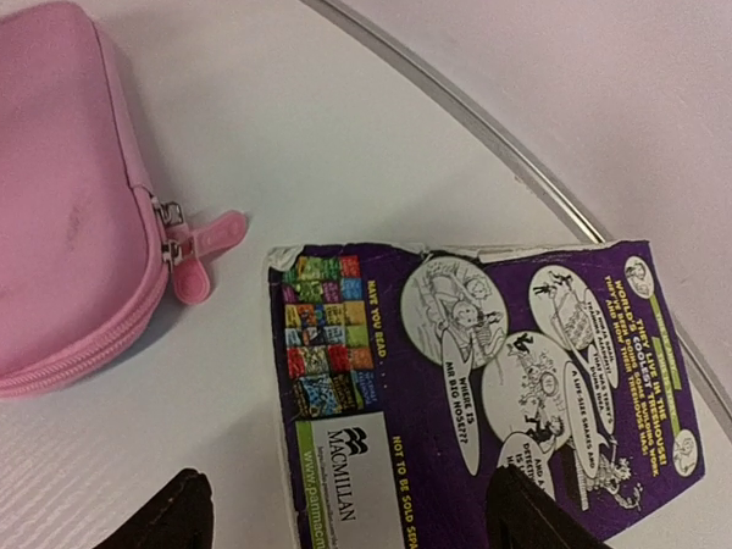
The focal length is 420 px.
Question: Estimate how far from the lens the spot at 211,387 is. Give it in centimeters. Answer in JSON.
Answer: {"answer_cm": 13.8}

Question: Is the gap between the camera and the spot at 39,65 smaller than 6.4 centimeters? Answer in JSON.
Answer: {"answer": false}

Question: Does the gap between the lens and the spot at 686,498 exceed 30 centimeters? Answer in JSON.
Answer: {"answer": false}

